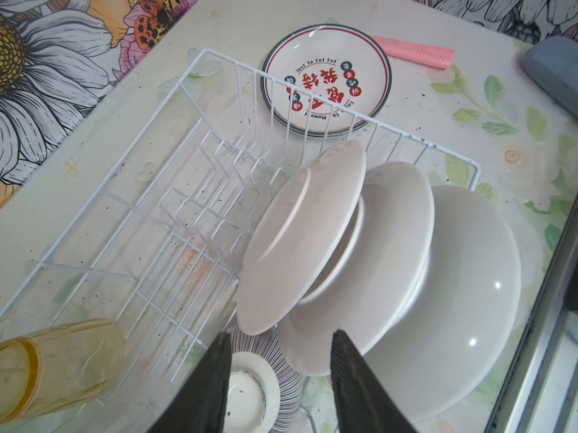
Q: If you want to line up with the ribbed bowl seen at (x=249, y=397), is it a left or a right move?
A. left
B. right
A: A. left
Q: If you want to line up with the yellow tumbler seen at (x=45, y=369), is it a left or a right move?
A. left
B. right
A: A. left
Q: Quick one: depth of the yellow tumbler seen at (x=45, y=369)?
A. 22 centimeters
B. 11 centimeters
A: A. 22 centimeters
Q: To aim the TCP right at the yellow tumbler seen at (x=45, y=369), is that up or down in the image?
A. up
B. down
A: B. down
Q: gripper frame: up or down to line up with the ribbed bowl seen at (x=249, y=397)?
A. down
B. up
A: A. down
